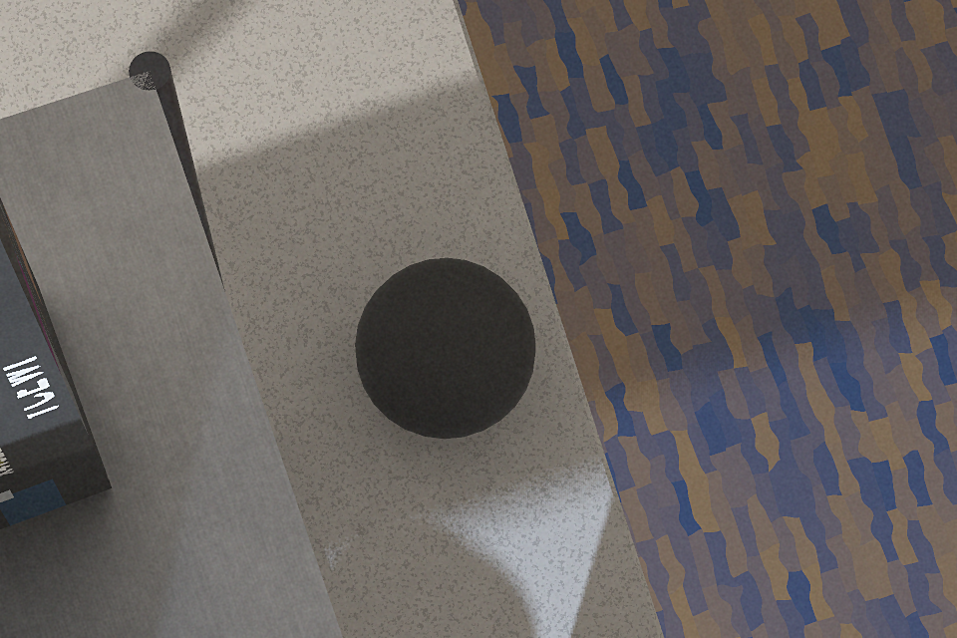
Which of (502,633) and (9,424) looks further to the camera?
(502,633)

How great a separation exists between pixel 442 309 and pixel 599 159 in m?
1.016

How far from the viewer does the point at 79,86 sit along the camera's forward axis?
4.203ft

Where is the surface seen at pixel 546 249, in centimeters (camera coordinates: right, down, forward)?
(4.5, -4.6, 217.7)

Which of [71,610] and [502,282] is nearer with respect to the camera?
[71,610]

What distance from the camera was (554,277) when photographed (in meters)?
2.171

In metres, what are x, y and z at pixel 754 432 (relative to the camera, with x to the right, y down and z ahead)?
(0.179, 0.073, 2.143)

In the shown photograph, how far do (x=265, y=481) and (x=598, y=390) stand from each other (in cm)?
133.7

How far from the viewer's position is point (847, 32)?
2220 mm

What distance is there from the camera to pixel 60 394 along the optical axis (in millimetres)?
729

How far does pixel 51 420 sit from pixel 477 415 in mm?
463

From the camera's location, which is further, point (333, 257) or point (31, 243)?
point (333, 257)

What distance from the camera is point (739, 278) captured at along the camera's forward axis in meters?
2.172

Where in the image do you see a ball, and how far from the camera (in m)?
(445,348), 1.184 m

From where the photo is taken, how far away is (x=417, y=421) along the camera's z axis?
1.200 meters

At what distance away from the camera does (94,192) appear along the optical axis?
840 mm

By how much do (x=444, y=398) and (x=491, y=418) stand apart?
24 mm

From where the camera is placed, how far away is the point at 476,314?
46.80 inches
